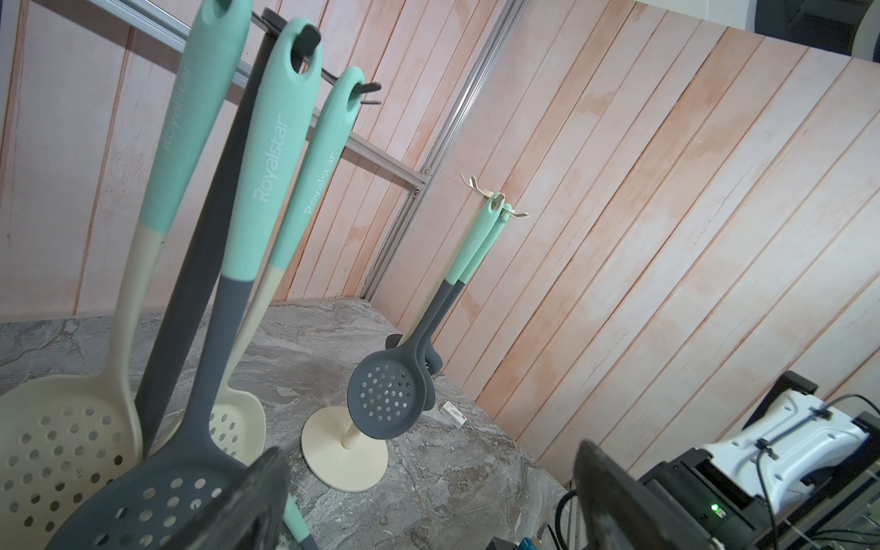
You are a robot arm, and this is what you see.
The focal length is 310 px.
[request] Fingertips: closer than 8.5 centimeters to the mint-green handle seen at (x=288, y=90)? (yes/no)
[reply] No
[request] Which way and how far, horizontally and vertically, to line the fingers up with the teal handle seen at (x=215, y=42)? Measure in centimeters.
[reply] Left by 8.7 centimeters; up by 11.2 centimeters
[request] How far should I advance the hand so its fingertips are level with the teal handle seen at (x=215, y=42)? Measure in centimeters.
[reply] Around 8.8 centimeters
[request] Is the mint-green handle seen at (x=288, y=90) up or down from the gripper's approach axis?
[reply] Up
